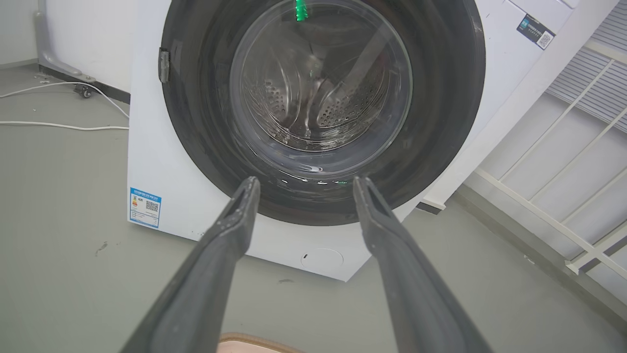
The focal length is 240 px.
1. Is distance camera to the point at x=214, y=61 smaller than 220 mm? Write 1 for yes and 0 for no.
0
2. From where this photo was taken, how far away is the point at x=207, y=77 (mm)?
That's 384 mm.
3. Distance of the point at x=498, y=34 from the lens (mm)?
The point at x=498, y=34 sits about 364 mm away.
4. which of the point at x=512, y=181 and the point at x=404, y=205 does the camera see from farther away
The point at x=512, y=181 is more distant.
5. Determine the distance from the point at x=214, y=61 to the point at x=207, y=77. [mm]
They're about 28 mm apart.
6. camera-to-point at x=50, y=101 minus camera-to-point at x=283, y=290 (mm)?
Roughly 224 mm farther from the camera.
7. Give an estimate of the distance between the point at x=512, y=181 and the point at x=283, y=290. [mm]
About 1686 mm apart.
